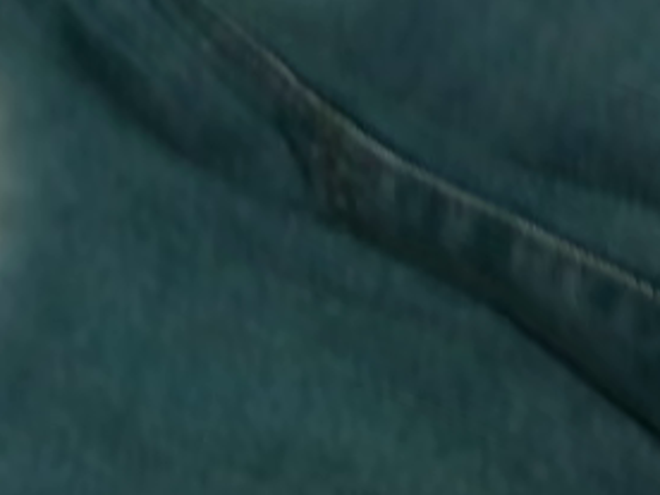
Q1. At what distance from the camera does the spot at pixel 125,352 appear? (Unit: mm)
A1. 365 mm

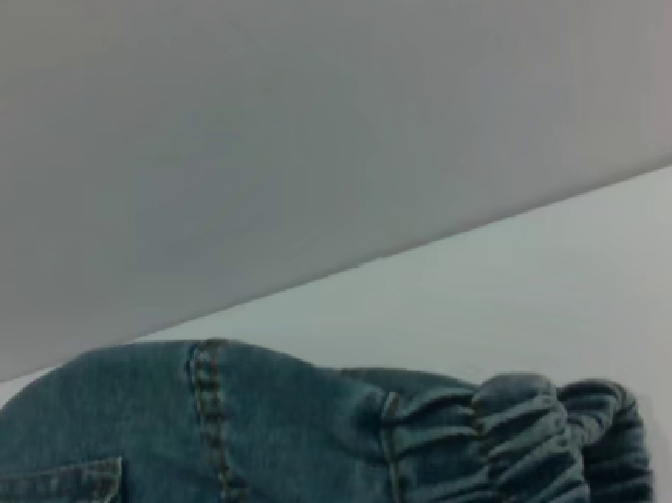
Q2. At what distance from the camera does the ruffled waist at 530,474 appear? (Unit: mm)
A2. 243 mm

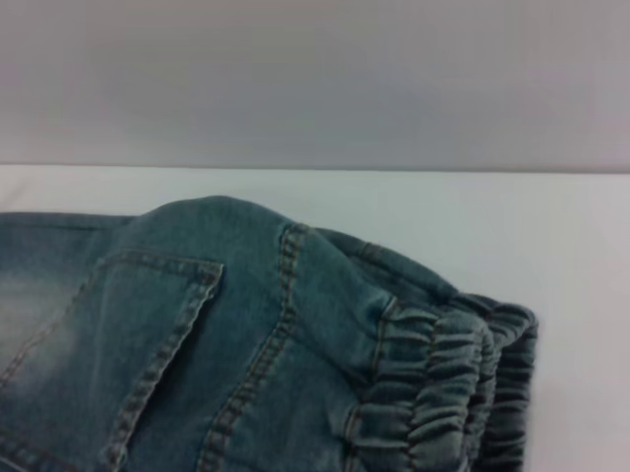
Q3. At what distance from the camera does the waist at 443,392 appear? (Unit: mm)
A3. 244 mm

